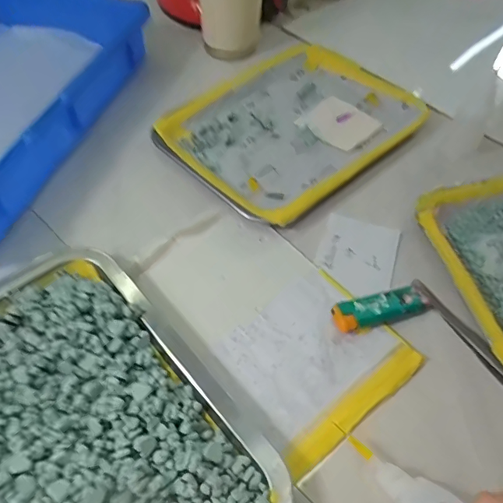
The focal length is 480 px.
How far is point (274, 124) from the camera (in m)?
0.489
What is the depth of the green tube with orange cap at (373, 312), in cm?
36.9
